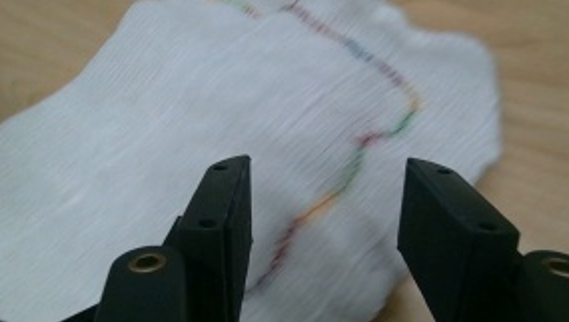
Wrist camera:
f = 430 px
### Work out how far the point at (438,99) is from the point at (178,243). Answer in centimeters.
approximately 10.9 cm

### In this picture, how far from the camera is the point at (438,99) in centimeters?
approximately 14.9 cm

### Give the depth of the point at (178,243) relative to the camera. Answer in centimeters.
approximately 7.3 cm

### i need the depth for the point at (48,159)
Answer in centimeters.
approximately 15.2 cm

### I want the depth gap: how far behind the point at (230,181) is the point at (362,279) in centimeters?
approximately 2.7 cm

